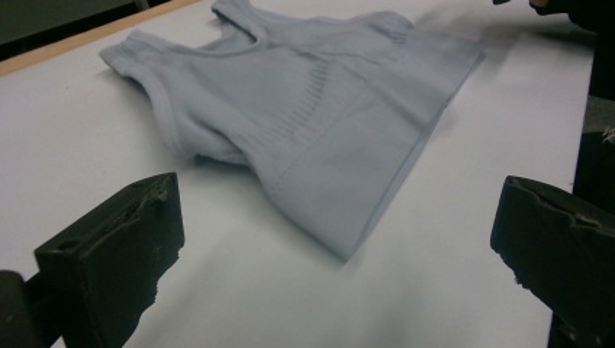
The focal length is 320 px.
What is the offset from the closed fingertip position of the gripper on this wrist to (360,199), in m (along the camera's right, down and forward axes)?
(0.024, 0.008, 0.085)

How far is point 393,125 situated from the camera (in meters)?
0.24

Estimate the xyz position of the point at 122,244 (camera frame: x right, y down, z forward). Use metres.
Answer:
(-0.038, 0.015, 0.065)

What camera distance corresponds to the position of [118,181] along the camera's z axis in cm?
22.3

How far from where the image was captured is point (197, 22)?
0.42m

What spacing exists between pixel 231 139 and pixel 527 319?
0.603 feet

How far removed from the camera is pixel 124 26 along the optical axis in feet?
1.52

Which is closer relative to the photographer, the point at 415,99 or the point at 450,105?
the point at 415,99

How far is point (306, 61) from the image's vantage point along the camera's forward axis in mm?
254

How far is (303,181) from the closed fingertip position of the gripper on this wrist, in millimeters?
75

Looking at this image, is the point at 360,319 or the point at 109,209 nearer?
the point at 109,209

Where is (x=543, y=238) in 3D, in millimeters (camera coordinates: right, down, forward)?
(56, 15, 74)

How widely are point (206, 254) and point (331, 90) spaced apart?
14.3cm

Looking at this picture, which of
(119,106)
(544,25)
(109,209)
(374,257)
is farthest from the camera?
(544,25)

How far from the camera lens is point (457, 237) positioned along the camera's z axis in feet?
0.60

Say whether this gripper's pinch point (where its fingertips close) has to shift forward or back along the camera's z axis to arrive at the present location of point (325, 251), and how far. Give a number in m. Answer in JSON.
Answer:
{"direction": "forward", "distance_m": 0.067}

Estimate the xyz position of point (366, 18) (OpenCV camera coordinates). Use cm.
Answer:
(7.1, -18.9, 37.9)

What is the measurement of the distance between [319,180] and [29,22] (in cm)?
183.0

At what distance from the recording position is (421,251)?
178 mm

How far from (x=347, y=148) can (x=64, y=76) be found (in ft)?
1.04

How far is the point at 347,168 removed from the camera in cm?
20.6

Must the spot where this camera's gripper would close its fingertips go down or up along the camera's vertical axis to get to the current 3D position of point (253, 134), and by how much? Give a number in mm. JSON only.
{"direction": "up", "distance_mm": 33}

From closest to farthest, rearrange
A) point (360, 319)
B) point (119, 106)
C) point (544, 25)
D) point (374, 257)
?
point (360, 319) → point (374, 257) → point (119, 106) → point (544, 25)

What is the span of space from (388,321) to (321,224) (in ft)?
0.20

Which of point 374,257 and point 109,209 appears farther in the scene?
point 374,257

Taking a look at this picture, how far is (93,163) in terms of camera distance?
23.7cm

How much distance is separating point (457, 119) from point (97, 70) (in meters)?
0.36
